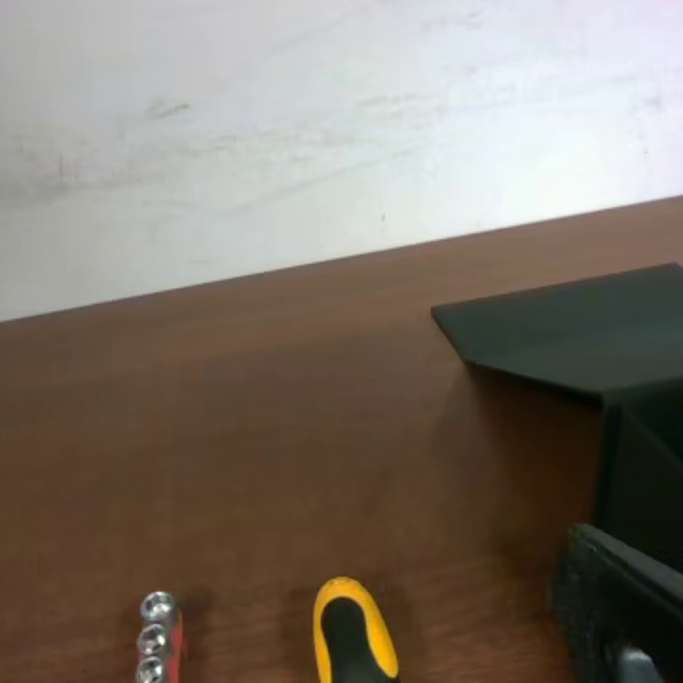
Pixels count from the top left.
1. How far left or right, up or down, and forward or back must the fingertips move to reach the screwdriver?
Right by 0.033 m, down by 0.132 m and forward by 0.086 m
